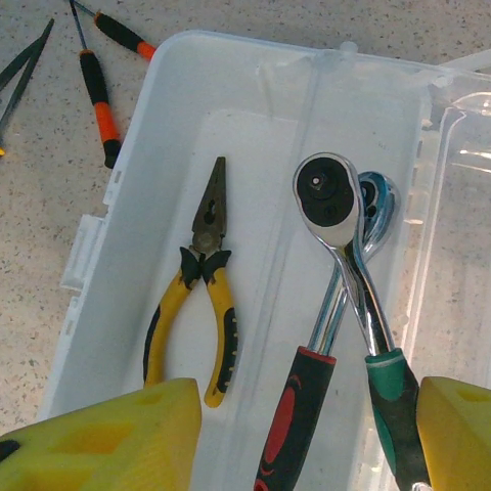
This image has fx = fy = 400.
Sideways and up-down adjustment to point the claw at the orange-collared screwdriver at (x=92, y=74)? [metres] Left 0.157 m and up 0.059 m
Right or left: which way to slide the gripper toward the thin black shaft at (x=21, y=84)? Left
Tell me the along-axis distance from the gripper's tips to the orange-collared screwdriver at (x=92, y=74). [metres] Roughly 0.251 m
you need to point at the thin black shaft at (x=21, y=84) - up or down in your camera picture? Up
